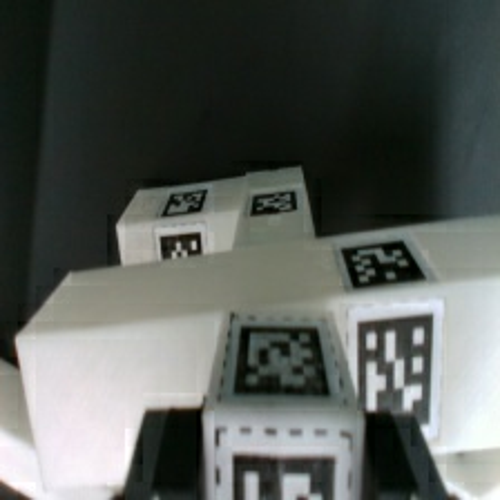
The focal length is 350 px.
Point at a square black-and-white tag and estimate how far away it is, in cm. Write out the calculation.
Position in the image: (393, 262)
Opposite edges: (343, 268), (418, 258)
Apparent span = sqrt((418 - 343)^2 + (268 - 258)^2) = 76 px
Physical span: about 2.2 cm
Distance = focal length * physical span / apparent span = 350 * 2.2 / 76 = 10.1 cm
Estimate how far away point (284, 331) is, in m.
0.082
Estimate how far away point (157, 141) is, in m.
0.192
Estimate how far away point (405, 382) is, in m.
0.099
